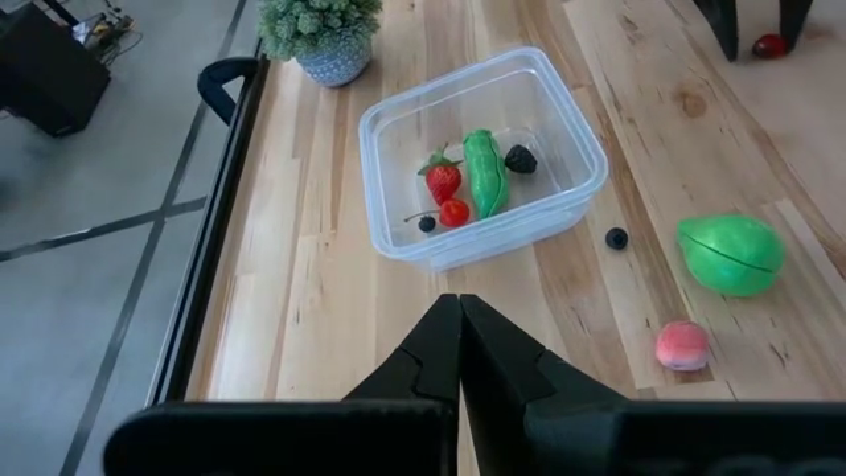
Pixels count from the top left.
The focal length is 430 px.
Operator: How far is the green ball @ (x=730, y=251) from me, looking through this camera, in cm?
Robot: 24.2 centimetres
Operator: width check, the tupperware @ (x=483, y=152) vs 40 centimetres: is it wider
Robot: No
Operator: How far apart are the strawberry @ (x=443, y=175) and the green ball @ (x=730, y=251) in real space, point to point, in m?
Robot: 0.212 metres
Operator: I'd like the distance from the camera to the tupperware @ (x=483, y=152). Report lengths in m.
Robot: 0.363 metres
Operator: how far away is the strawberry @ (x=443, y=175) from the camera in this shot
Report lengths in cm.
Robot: 36.8 centimetres
